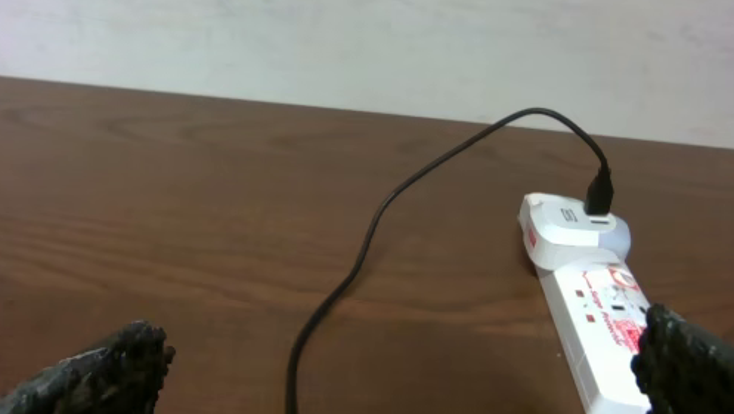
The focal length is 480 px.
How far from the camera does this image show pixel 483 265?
0.373m

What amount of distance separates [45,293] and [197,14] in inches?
14.51

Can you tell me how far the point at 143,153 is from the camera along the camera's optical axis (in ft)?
1.599

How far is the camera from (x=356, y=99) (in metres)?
0.608

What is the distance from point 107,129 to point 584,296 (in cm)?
49.7

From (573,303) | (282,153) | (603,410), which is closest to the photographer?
(603,410)

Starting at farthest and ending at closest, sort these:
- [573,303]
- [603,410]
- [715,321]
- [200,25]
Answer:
[200,25] > [715,321] > [573,303] > [603,410]

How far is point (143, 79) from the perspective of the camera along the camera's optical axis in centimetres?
61.0

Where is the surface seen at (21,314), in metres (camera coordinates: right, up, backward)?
(-0.216, -0.067, -0.311)

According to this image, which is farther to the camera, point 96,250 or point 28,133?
point 28,133

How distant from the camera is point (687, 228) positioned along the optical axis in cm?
43.2

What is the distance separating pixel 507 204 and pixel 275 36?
33.7 centimetres

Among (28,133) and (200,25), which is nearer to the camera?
(28,133)

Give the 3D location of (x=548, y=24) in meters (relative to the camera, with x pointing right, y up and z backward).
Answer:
(0.212, 0.213, -0.539)

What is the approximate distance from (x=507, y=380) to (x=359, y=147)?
0.310 metres

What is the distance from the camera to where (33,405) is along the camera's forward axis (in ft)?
0.228

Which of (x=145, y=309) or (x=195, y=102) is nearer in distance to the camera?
(x=145, y=309)

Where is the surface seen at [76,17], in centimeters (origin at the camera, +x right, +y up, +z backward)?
(-34.7, 22.8, -57.4)

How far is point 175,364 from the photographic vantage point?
285mm

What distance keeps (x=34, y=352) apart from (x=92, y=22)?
443 mm

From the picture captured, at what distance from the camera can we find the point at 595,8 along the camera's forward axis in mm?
525

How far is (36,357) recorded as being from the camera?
0.284m

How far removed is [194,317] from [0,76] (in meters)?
0.537
